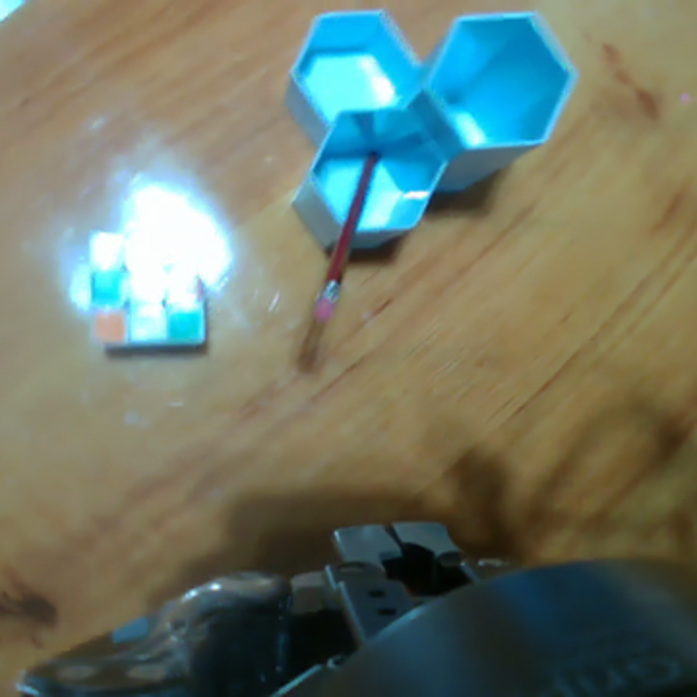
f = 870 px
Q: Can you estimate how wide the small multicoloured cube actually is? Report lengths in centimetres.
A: 5.3cm
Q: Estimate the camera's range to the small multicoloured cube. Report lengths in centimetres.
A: 42.3cm
